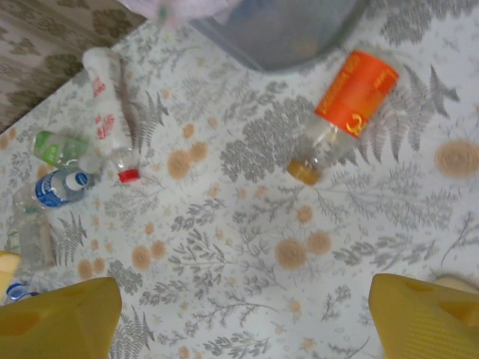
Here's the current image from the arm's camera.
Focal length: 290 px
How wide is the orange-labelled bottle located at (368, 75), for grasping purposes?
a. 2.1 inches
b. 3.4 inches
a
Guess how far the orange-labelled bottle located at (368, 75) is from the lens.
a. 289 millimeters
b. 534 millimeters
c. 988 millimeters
a
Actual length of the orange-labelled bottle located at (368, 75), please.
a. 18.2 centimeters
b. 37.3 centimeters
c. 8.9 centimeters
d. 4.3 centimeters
a
